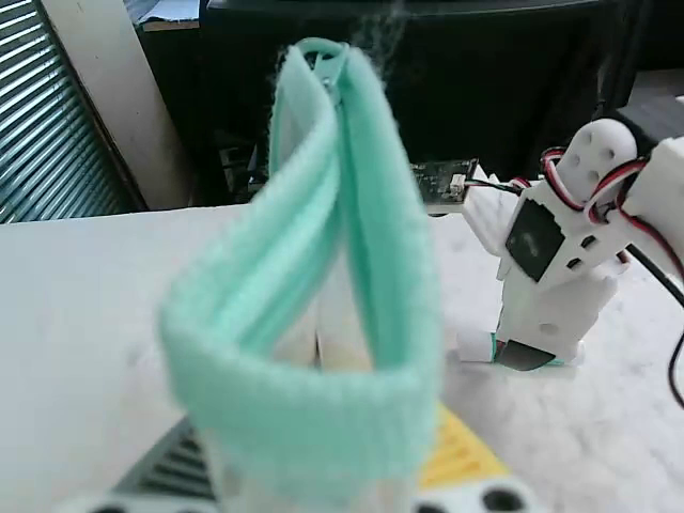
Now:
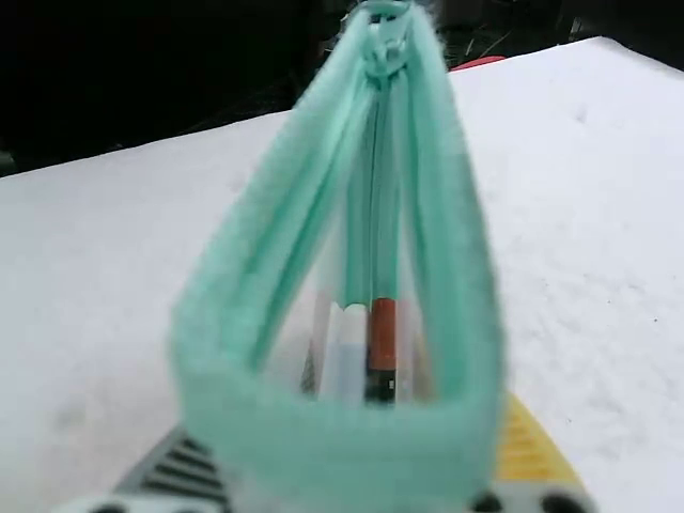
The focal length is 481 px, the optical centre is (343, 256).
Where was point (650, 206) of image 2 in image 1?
out of view
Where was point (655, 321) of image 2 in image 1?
out of view
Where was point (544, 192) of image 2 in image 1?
out of view
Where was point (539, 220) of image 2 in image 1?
out of view
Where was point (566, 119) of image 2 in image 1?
out of view
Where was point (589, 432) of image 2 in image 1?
out of view
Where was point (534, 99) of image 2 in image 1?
out of view
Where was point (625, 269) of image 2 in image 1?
out of view
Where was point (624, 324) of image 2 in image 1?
out of view
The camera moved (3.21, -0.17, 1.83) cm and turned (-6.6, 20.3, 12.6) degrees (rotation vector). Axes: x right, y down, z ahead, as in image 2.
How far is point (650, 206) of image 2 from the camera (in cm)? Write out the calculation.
Match in image 1: out of view, so can't triangulate
Depth by eye ~ 40.4 cm
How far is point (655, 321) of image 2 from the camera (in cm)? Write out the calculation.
Match in image 1: out of view, so can't triangulate
Depth by eye ~ 31.6 cm
